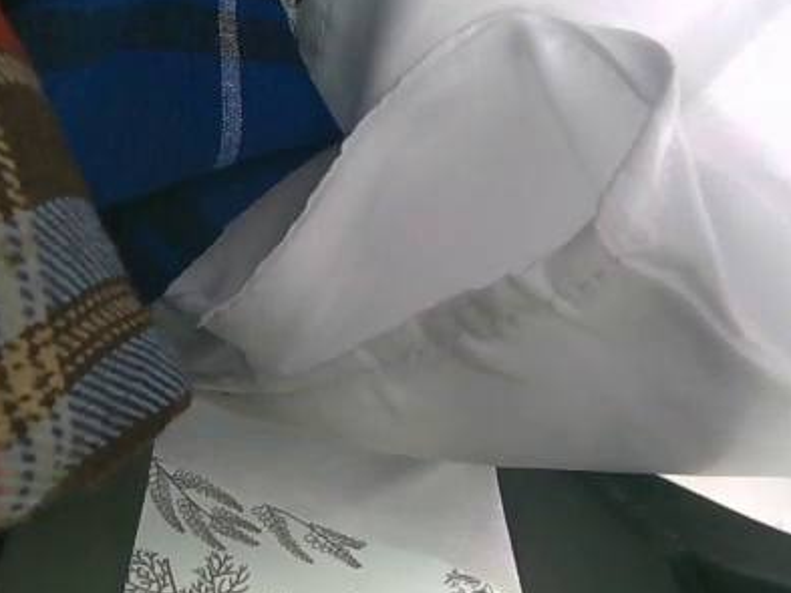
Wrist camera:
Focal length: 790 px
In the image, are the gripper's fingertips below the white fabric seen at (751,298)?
Yes

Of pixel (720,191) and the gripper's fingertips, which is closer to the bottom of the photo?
The gripper's fingertips

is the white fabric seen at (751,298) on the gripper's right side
Yes

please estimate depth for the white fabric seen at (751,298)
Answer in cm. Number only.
13.8

